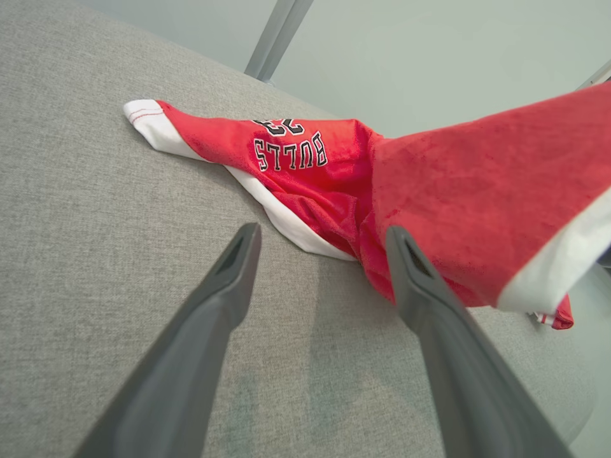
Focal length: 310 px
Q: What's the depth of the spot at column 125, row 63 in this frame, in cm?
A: 23.9 centimetres
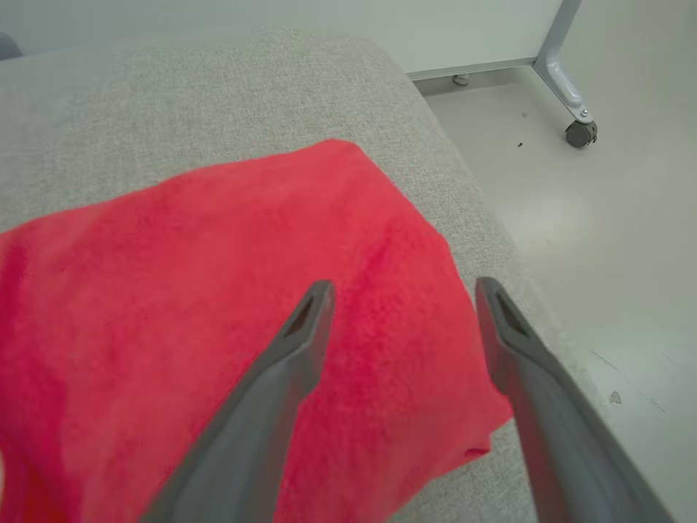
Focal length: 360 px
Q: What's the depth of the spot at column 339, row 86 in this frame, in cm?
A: 25.3 centimetres
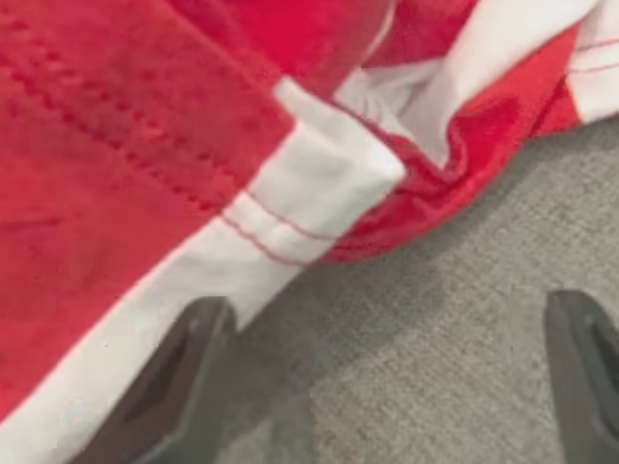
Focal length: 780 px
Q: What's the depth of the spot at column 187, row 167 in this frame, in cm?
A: 9.4 centimetres
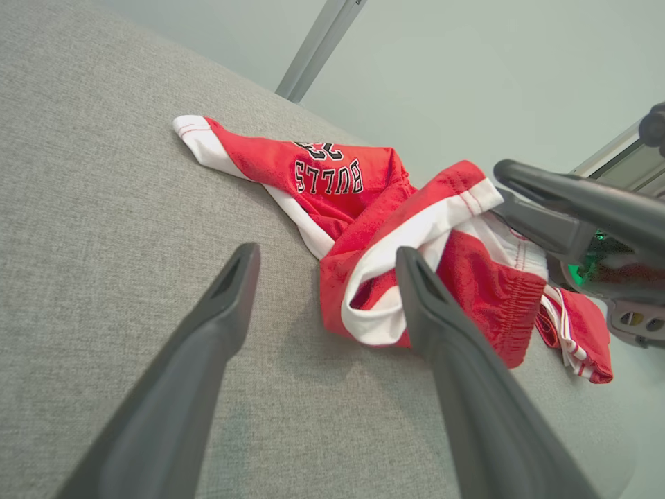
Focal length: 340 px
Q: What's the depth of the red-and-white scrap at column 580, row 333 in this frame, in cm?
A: 41.4 centimetres
